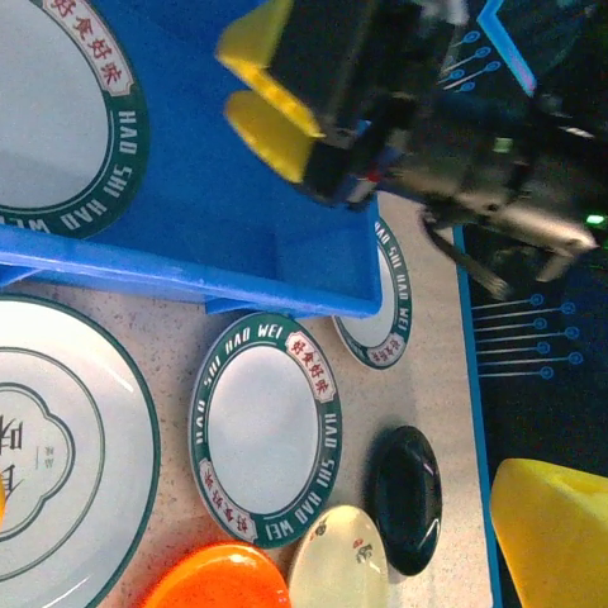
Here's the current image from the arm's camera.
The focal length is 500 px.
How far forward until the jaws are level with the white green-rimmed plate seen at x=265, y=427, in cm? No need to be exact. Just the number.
24
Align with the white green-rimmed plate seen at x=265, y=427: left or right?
right
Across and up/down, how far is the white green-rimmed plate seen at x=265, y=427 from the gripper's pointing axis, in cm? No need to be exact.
right 2, then down 20
